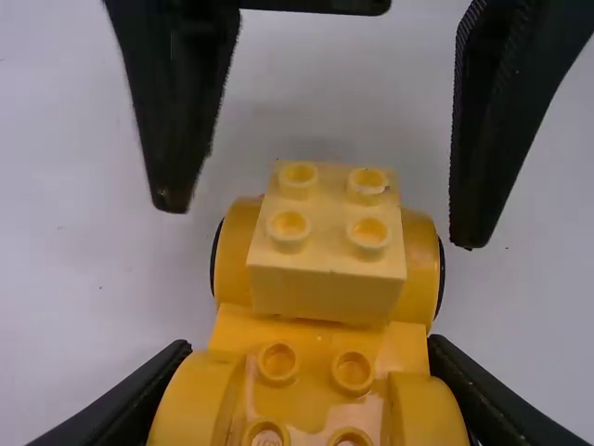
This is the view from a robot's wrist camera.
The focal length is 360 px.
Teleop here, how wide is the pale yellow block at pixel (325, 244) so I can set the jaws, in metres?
0.031 metres.
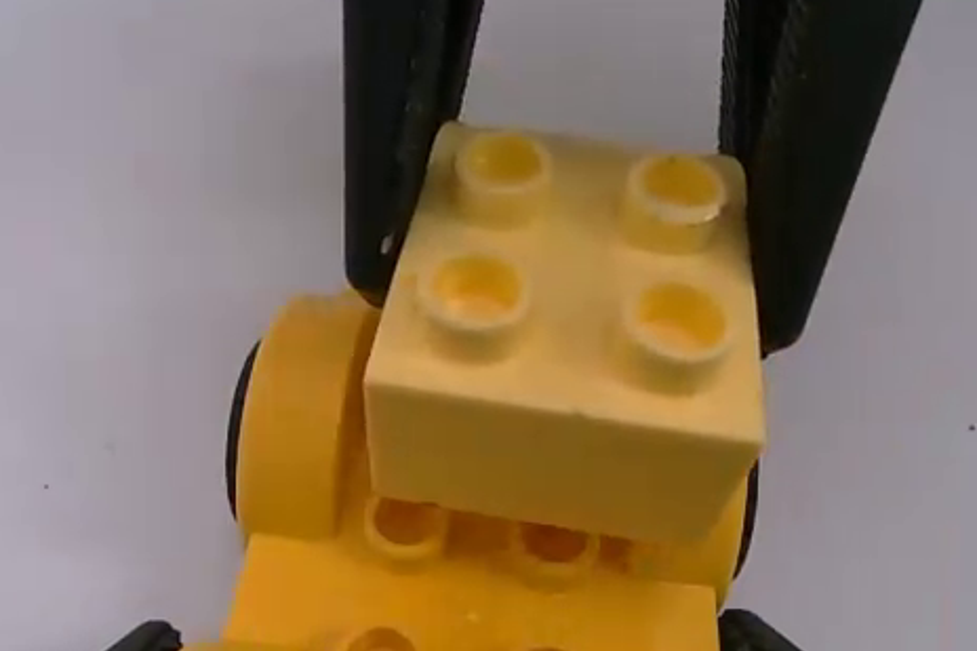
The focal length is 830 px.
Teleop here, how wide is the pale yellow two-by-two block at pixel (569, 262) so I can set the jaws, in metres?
0.032 metres.
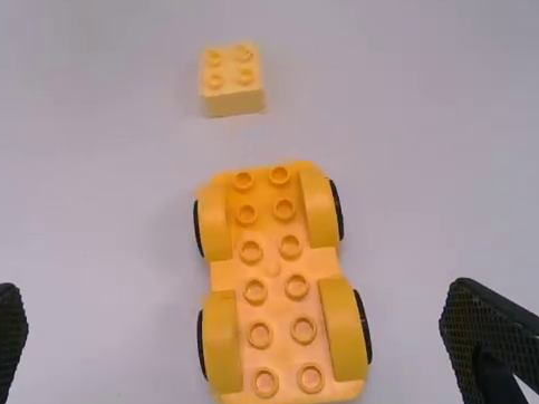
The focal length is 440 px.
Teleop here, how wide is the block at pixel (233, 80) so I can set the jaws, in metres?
0.033 metres.
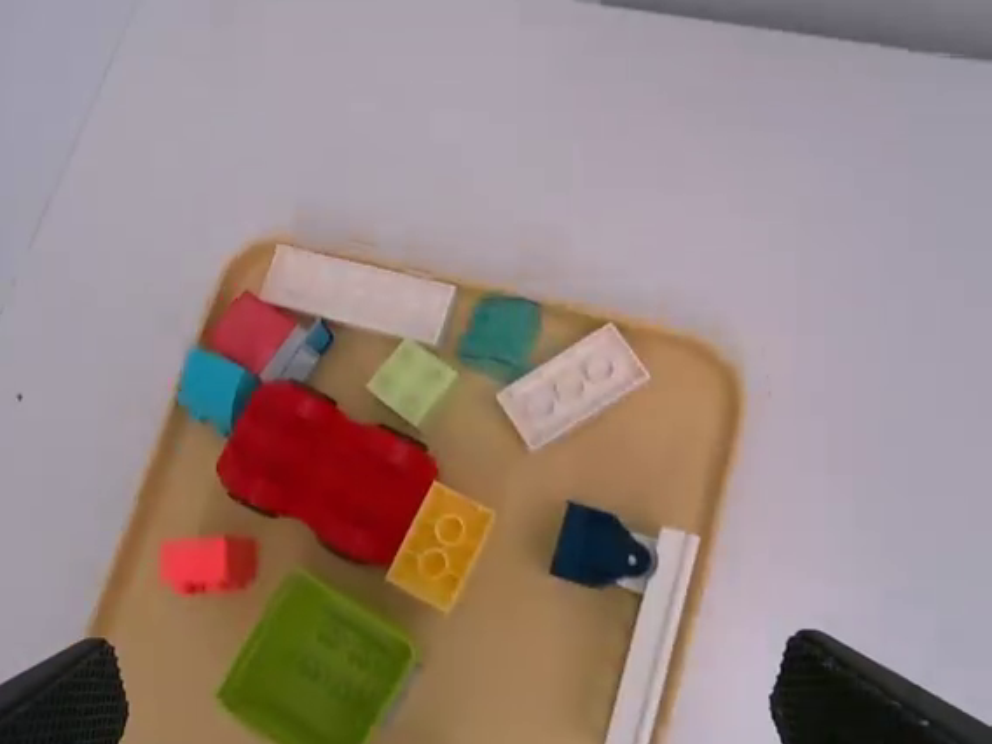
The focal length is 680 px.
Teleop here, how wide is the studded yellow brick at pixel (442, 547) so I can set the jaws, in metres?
0.033 metres.
